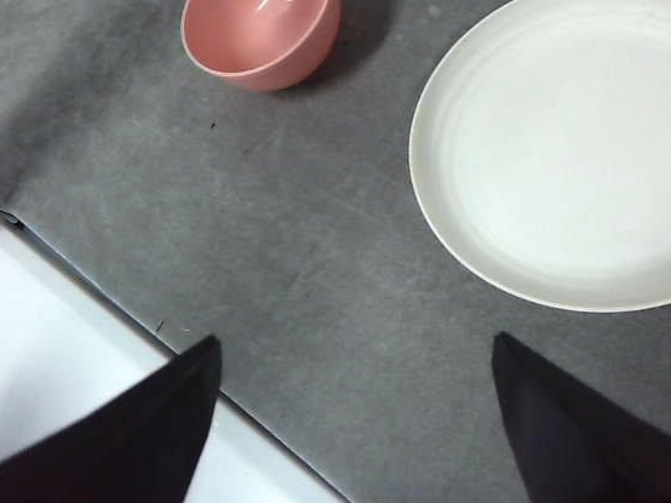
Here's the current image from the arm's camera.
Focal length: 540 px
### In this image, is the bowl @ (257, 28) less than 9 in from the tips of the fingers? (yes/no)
no

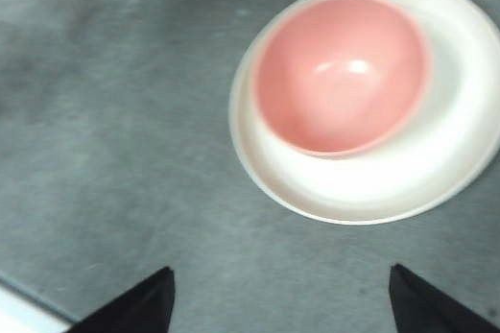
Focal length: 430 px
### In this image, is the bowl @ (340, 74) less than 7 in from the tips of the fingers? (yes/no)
no

